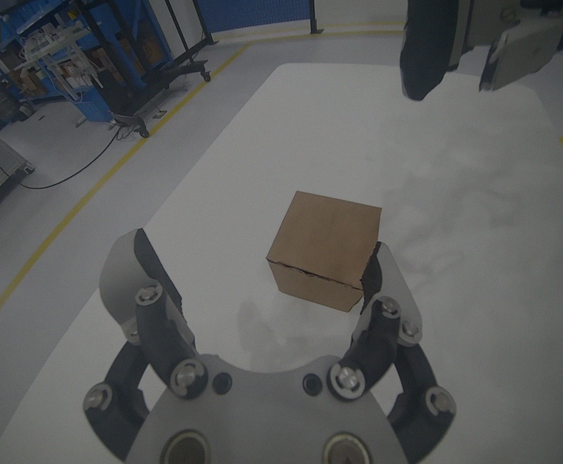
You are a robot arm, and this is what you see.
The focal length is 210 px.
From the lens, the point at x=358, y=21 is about 217.4 cm away.
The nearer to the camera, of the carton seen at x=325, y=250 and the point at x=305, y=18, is the carton seen at x=325, y=250.
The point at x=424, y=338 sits 19.4 cm from the camera.
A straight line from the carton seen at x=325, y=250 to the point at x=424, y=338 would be 13.6 cm long.
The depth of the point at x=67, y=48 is 171.9 cm.
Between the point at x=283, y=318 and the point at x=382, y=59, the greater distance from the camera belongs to the point at x=382, y=59.
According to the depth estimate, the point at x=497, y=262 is 21.8 cm from the camera.
